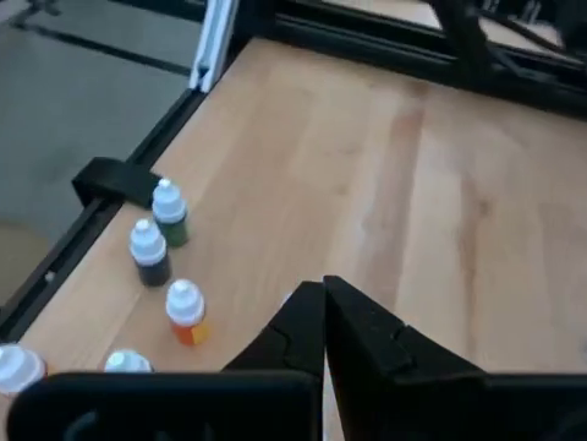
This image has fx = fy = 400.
### How far away does the point at (269, 33) sit from the point where this was shot? Answer in a sentence.
It's roughly 15.7 inches from the lens.

### How far away does the point at (450, 55) sit from the point where this was shot? Answer in a sentence.
It's roughly 15.0 inches from the lens.

### How far away does the point at (38, 77) sit from the point where this was shot? Answer in a sentence.
It's roughly 63.1 inches from the lens.

### How far away does the point at (219, 146) sit from the point where this was shot? Answer in a sentence.
It's roughly 11.8 inches from the lens.

### How far away does the point at (365, 147) sit from the point where this was shot? Answer in a sentence.
It's roughly 12.4 inches from the lens.

